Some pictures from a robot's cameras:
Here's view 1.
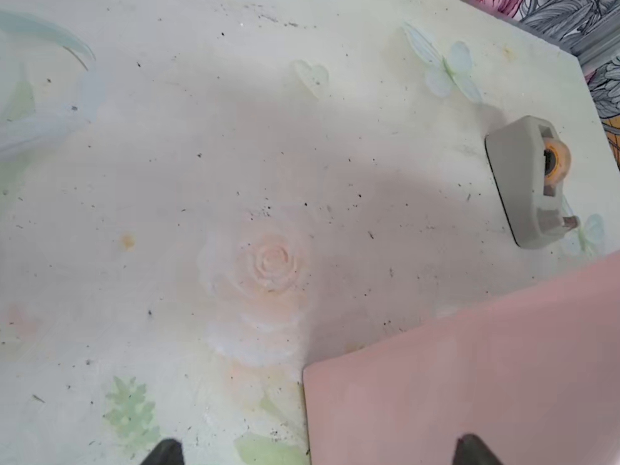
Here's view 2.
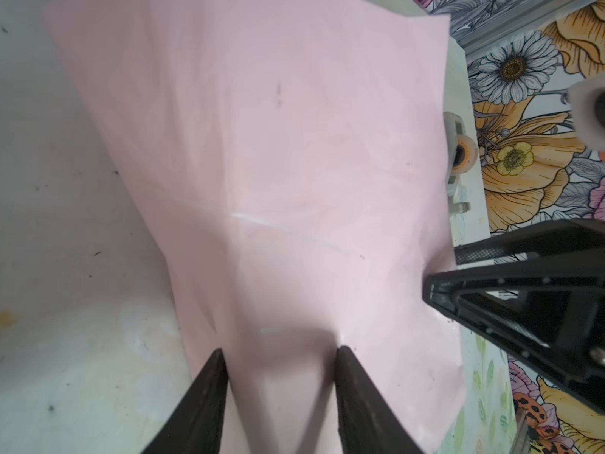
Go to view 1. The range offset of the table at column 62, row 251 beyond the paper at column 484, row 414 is seven centimetres.
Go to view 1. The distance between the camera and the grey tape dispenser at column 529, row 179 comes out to forty centimetres.
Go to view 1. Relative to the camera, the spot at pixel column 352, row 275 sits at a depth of thirty centimetres.
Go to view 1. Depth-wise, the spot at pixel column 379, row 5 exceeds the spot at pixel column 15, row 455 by twenty-four centimetres.
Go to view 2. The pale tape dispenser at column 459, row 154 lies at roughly thirty centimetres from the camera.
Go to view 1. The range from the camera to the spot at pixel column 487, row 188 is forty-two centimetres.
